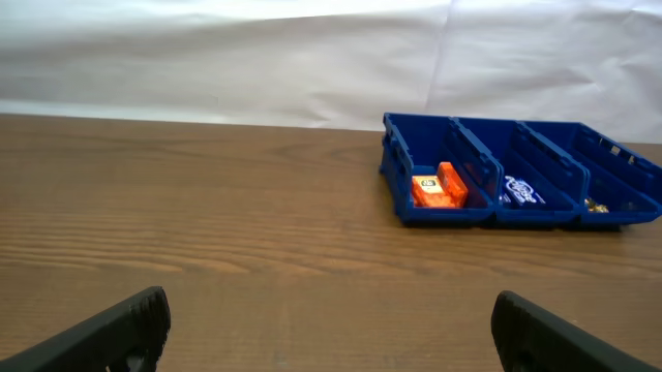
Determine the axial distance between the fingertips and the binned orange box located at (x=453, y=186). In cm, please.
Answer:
29.3 centimeters along the approach axis.
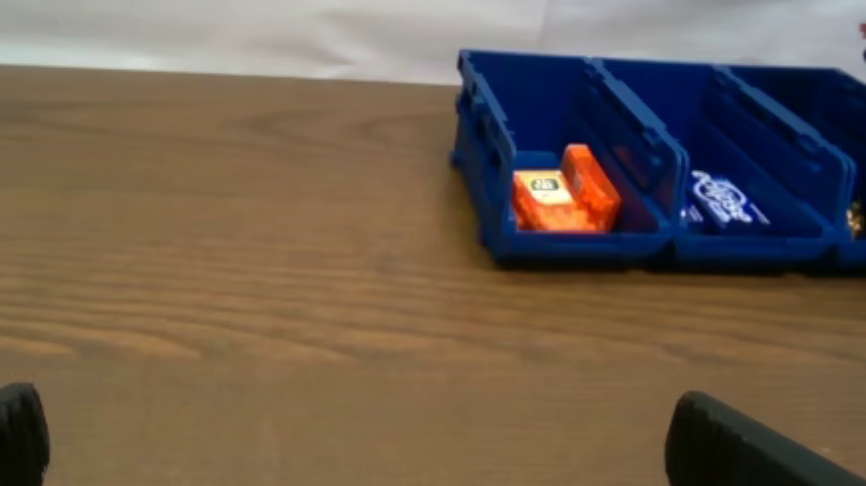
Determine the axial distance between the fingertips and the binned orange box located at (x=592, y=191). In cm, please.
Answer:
29.4 centimeters along the approach axis.
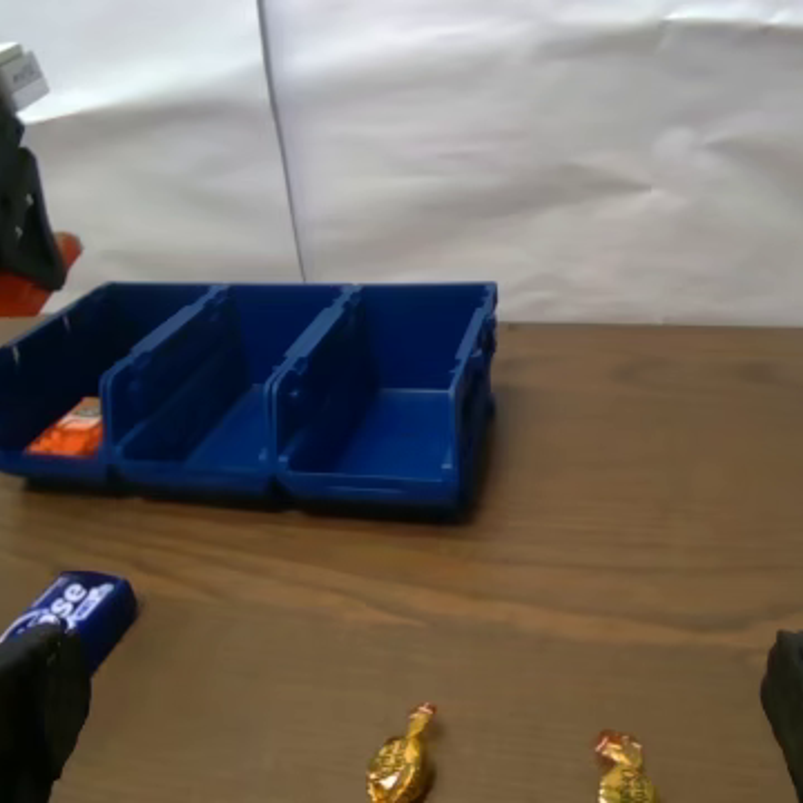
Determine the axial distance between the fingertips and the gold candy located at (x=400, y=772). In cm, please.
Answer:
9.1 centimeters along the approach axis.
